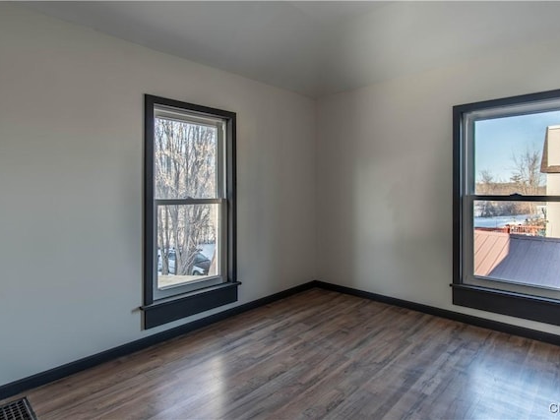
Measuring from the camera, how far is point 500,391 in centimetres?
215

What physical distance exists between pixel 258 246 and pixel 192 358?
4.74ft

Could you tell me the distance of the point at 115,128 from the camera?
2545mm

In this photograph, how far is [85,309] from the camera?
2.41m

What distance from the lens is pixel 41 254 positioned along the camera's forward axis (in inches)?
86.9

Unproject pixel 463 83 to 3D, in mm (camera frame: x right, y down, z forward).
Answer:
(1733, -1203, 3232)

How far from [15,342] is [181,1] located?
2530 mm

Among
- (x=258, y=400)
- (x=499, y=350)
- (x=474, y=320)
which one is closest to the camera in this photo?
(x=258, y=400)

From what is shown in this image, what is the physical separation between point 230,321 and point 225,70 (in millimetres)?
2464

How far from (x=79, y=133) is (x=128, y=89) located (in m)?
0.53

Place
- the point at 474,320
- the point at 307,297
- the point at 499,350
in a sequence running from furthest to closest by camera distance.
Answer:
the point at 307,297, the point at 474,320, the point at 499,350

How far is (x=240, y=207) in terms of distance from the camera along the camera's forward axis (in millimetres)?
3501

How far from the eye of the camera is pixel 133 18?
7.80ft

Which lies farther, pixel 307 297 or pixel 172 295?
pixel 307 297

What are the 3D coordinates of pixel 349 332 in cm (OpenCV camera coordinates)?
(63, 110, 304)

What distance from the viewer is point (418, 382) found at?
2252 millimetres

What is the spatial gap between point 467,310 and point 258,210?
2291mm

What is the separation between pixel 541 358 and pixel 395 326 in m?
1.08

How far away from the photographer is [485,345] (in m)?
2.79

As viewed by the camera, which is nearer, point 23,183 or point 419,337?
point 23,183

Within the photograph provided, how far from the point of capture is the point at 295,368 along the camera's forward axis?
2428 mm

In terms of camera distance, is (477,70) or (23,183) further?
(477,70)

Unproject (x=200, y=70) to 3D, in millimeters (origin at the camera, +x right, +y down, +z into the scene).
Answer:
(-734, -1284, 3088)
